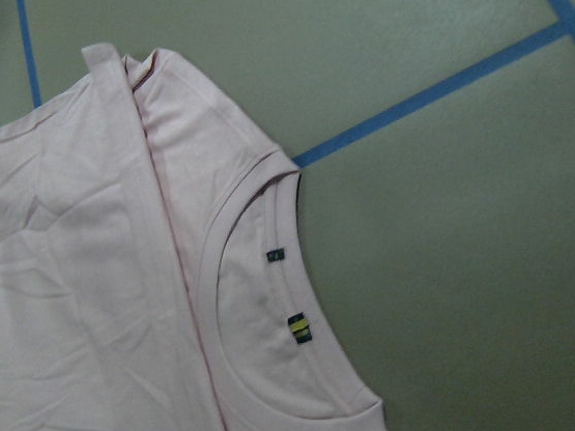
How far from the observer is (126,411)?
0.341m

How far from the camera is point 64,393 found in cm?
36.7

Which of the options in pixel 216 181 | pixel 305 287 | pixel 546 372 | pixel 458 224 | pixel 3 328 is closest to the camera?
pixel 546 372

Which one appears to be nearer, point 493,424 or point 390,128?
point 493,424

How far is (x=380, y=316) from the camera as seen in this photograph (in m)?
0.283

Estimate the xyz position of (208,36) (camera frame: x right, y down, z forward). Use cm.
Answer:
(-6.2, -14.1, 38.2)

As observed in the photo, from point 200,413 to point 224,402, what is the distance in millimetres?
17

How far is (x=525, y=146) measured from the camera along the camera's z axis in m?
0.270

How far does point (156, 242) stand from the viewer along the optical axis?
360 mm

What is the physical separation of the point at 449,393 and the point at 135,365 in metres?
0.218

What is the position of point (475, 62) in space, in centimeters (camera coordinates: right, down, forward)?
(11.3, -9.2, 29.1)

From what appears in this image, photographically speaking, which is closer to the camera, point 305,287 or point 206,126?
point 305,287

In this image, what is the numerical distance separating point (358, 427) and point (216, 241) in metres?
0.153

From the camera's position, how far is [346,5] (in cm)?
33.6

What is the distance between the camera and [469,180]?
279mm

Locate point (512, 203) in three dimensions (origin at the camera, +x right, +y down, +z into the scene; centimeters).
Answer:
(12.4, -0.7, 26.7)

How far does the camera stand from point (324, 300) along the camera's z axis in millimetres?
299

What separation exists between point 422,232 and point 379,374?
3.40 inches

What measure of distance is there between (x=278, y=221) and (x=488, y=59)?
0.162m

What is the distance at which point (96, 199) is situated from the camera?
1.299 ft

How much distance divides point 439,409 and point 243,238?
0.161 metres

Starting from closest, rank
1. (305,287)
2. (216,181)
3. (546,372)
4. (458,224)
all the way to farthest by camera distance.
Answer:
(546,372) → (458,224) → (305,287) → (216,181)

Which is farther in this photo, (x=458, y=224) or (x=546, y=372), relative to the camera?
(x=458, y=224)
